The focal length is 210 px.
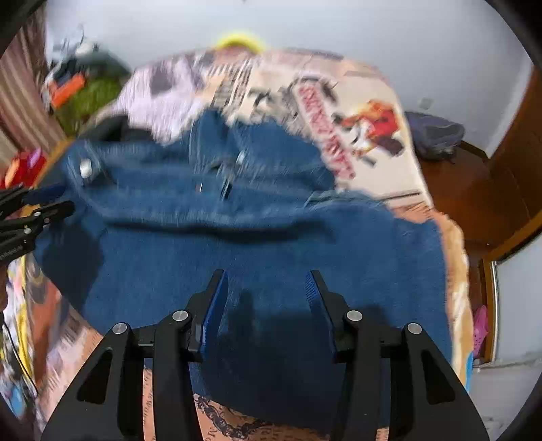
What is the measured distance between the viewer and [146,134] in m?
0.358

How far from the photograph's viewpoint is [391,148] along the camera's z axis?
338 mm

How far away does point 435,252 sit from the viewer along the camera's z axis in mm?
152

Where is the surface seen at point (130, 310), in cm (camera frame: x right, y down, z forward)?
(-14.0, 8.9, 17.2)

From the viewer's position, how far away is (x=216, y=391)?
123mm

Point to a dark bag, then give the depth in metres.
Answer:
[434,132], 0.827 metres

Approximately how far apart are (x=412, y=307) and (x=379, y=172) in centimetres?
24.7

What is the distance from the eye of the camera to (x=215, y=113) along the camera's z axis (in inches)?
10.21

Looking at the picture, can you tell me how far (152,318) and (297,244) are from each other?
0.521ft

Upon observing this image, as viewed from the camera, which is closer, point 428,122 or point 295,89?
point 295,89

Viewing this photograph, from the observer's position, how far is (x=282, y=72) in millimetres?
397

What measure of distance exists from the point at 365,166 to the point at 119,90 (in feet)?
6.017

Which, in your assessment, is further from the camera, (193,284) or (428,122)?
(428,122)

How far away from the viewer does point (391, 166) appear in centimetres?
31.6

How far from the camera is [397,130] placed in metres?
0.361

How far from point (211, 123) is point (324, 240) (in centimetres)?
20.8

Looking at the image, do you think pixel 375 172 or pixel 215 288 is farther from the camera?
pixel 375 172

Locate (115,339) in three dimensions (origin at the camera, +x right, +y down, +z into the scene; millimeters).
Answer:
(-57, 44, 55)
